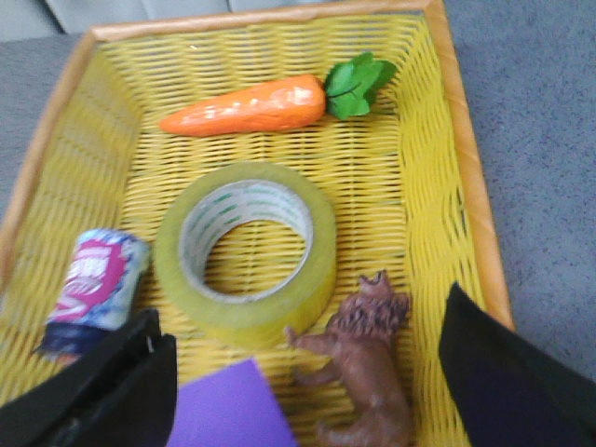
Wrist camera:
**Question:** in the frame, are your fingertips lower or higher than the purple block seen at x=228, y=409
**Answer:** higher

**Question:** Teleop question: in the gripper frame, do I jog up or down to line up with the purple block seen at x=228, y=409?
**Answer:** down

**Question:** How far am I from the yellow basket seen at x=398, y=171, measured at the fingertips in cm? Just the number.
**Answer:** 24.7

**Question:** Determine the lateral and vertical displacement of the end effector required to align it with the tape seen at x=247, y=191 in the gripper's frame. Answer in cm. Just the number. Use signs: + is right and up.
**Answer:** -3.6, -2.3

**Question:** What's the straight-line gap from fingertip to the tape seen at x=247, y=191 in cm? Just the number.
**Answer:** 19.7

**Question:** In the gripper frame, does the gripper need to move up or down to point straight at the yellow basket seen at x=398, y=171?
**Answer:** down

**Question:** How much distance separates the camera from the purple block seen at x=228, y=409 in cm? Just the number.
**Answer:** 21.0

